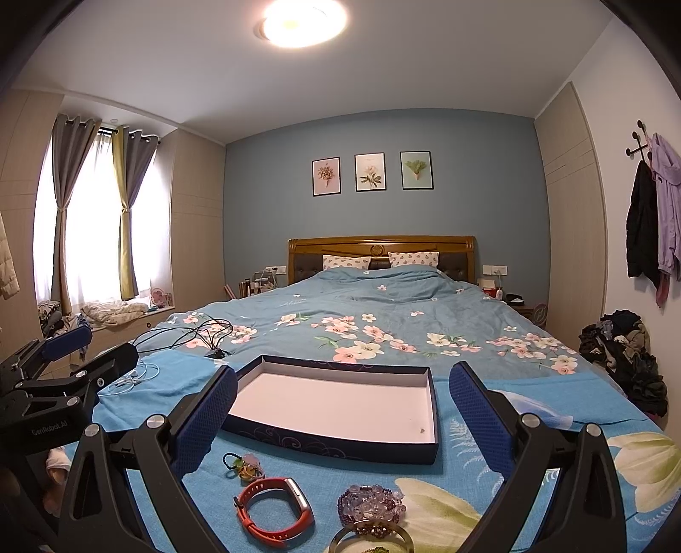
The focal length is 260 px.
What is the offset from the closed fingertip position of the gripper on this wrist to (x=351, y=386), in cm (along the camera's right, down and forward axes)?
(1.5, 11.1, 27.6)

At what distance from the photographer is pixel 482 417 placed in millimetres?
78

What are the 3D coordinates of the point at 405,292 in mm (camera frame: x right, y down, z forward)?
(429, -14, 1726)

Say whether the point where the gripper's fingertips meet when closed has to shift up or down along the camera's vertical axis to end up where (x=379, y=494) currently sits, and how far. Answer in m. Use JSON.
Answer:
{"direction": "down", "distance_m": 0.141}

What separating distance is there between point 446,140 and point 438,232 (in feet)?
3.11

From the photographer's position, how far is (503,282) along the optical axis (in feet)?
7.07

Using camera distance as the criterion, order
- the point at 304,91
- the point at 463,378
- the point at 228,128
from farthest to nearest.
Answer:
the point at 228,128
the point at 304,91
the point at 463,378

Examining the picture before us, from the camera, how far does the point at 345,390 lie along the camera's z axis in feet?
1.28

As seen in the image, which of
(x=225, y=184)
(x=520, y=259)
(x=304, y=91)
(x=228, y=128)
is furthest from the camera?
(x=225, y=184)

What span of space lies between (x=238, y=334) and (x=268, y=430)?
0.83 metres

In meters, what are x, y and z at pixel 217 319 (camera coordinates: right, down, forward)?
(-0.603, 0.120, 1.166)

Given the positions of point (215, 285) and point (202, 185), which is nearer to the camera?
point (202, 185)

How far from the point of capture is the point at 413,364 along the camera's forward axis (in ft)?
2.04

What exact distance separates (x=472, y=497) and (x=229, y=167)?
3488mm

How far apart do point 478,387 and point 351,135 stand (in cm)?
278.5

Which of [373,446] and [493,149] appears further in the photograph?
[493,149]

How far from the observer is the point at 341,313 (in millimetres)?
1057

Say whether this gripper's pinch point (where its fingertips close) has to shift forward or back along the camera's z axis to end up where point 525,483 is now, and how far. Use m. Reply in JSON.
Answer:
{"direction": "back", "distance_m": 0.091}

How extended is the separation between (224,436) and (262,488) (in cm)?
10.8

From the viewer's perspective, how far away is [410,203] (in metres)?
2.29

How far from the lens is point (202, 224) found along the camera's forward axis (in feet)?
8.39

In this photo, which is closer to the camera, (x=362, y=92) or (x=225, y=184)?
(x=362, y=92)

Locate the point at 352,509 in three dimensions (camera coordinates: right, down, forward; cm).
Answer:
(0.9, 18.3, 16.7)

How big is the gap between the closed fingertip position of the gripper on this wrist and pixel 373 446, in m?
0.16

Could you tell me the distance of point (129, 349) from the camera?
12.4cm

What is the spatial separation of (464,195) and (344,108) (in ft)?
4.88

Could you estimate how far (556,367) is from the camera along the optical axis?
1.704ft
